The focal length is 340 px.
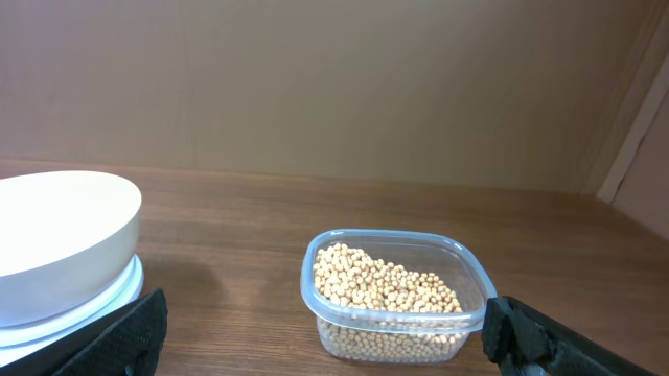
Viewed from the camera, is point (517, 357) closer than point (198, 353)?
Yes

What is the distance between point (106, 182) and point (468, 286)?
371 mm

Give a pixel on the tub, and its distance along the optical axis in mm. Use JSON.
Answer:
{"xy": [476, 274], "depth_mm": 301}

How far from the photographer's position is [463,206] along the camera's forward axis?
575 millimetres

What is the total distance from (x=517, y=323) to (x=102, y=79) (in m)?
0.664

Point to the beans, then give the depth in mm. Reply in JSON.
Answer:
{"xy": [387, 287], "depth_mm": 308}

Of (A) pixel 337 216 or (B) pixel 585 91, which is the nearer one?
(A) pixel 337 216

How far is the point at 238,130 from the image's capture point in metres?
0.595

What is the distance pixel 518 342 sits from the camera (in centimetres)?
8.2

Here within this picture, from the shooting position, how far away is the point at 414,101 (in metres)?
0.579

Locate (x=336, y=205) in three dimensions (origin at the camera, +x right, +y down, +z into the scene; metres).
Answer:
(0.008, 0.029, 0.544)

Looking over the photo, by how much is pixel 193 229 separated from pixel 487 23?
53.6 cm

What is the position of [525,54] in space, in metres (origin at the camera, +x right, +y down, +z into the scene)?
(0.317, -0.216, 0.548)

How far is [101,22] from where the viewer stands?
51.4 cm

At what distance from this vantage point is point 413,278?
34.0 centimetres

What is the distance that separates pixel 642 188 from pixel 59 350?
2.485 feet

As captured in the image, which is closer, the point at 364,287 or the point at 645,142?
the point at 364,287

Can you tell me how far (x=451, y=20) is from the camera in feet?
1.718

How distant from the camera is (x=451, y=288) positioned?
334 millimetres
